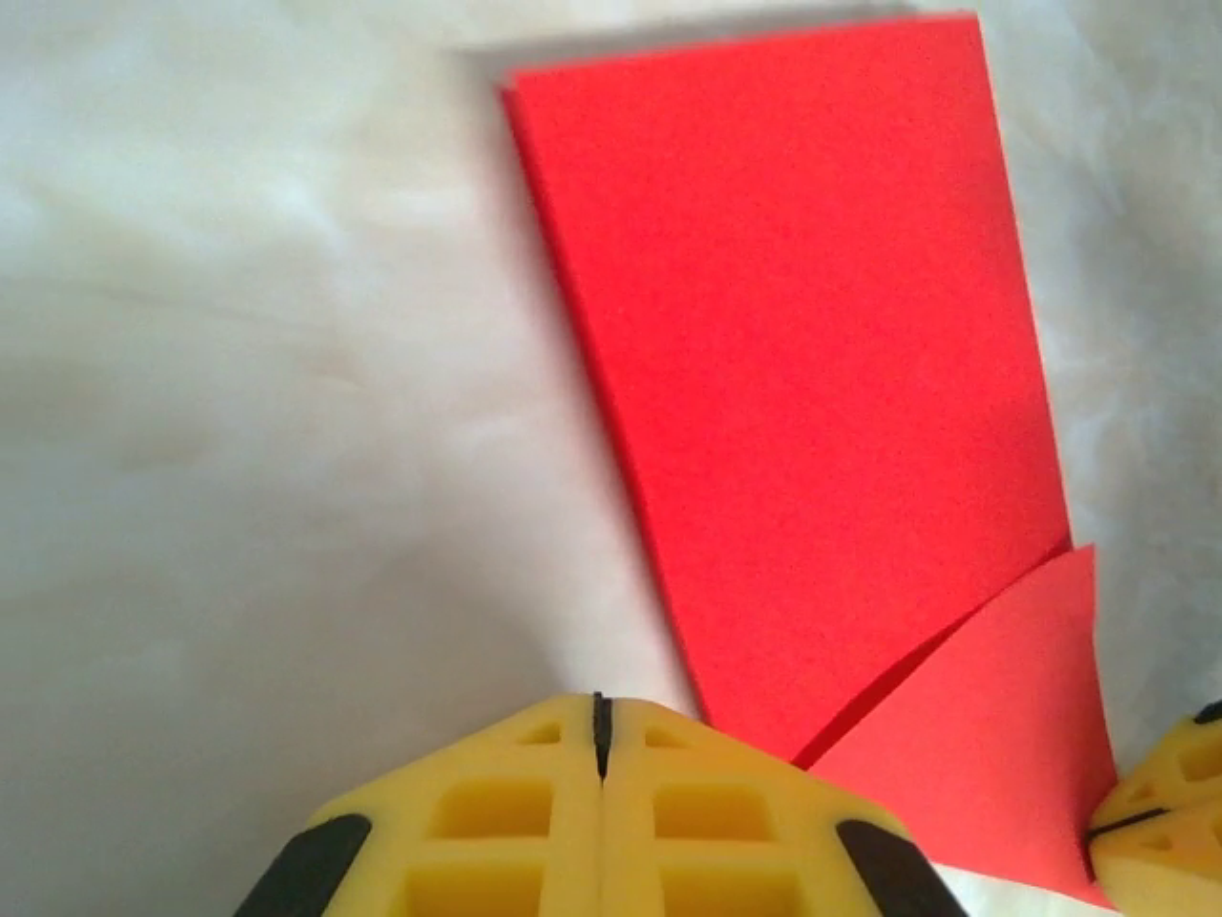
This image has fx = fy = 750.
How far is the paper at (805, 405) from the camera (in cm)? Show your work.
Actual size ≈ 10.9 cm
Opposite edges: (738, 43), (862, 711)
Apparent size = √((862 - 738)² + (711 - 43)²) = 679 px
Depth = focal length · actual size / apparent size = 750 · 10.9 / 679 = 12.0 cm
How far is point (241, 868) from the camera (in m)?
0.08
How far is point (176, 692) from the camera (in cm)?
7.7
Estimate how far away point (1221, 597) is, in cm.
19.7
